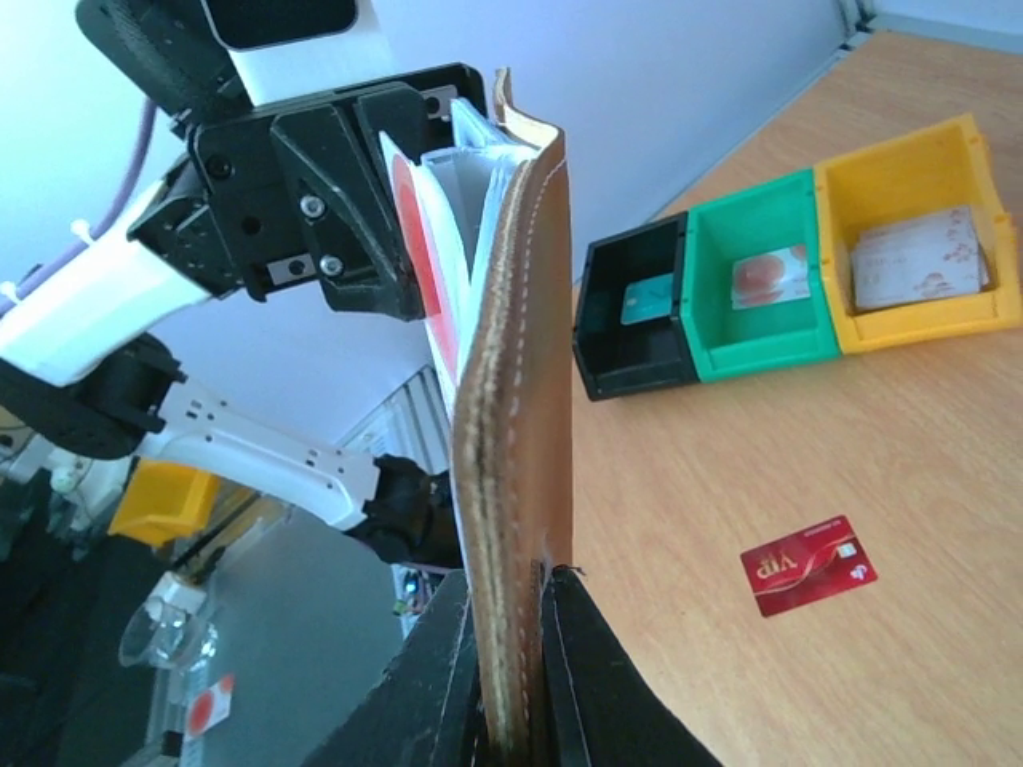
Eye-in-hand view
- What translation vector, in cm, points from the camera to the red card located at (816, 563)? Axes: x forward, y left, z up.
= (46.5, -23.0, -13.8)
